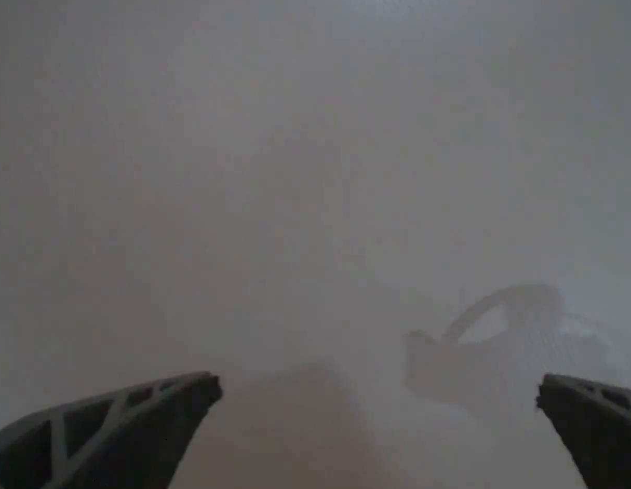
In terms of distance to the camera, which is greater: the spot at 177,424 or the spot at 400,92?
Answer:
The spot at 400,92.
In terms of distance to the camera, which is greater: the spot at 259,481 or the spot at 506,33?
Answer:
The spot at 259,481.
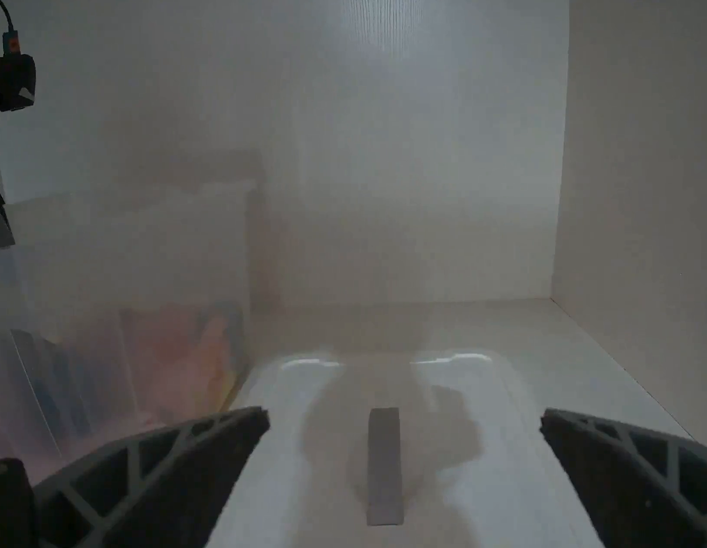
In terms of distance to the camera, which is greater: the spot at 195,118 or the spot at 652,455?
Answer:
The spot at 195,118.
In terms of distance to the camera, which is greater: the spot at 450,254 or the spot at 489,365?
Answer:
The spot at 450,254.
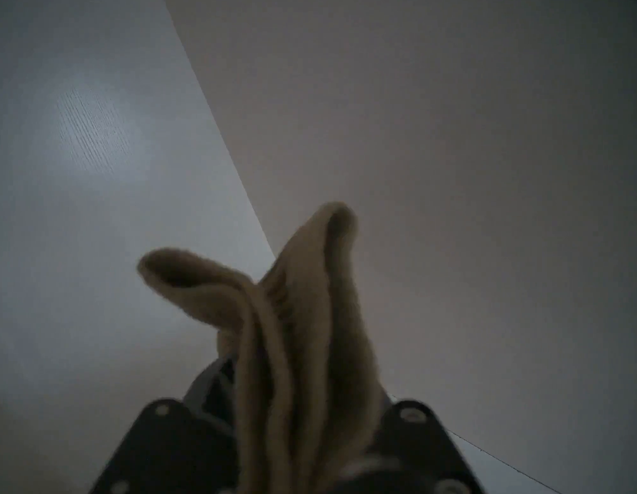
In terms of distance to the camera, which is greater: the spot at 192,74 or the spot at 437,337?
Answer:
The spot at 192,74.
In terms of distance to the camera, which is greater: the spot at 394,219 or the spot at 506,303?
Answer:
The spot at 394,219.
